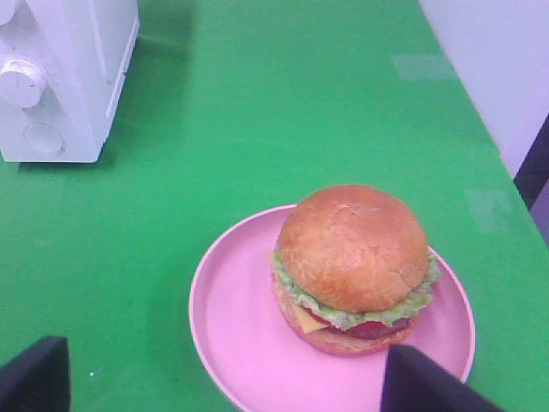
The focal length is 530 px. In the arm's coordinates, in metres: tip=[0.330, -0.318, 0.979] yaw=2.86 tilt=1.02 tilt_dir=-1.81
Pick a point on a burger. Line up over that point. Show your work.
Burger: at (352, 263)
Going straight down, the gripper lands: below the picture
Offset right in the picture ≈ 0.068 m
Offset up in the picture ≈ 0.135 m
Picture right, in the arm's axes = (cos(yaw), sin(yaw)) = (cos(2.86), sin(2.86)) = (-0.961, 0.278)
Picture up, in the arm's axes = (-sin(yaw), cos(yaw)) = (-0.278, -0.961)
Move = offset right × picture right + offset up × picture up = 0.068 × (-0.961, 0.278) + 0.135 × (-0.278, -0.961) = (-0.103, -0.111) m
Goal = tip + move = (0.330, -0.318) + (-0.103, -0.111) = (0.227, -0.429) m
Distance to move = √((-0.103)² + (-0.111)²) = 0.151 m
Lined up before the move (within 0.02 m)? 0.151 ≥ 0.02, so no
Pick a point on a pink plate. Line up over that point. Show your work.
Pink plate: at (232, 334)
Going straight down, the gripper lands: below the picture
Offset right in the picture ≈ -0.008 m
Offset up in the picture ≈ 0.135 m
Picture right, in the arm's axes = (cos(yaw), sin(yaw)) = (cos(2.86), sin(2.86)) = (-0.961, 0.278)
Picture up, in the arm's axes = (-sin(yaw), cos(yaw)) = (-0.278, -0.961)
Move = offset right × picture right + offset up × picture up = -0.008 × (-0.961, 0.278) + 0.135 × (-0.278, -0.961) = (-0.030, -0.132) m
Goal = tip + move = (0.330, -0.318) + (-0.030, -0.132) = (0.300, -0.450) m
Distance to move = √((-0.030)² + (-0.132)²) = 0.135 m
Lined up before the move (within 0.02 m)? 0.135 ≥ 0.02, so no
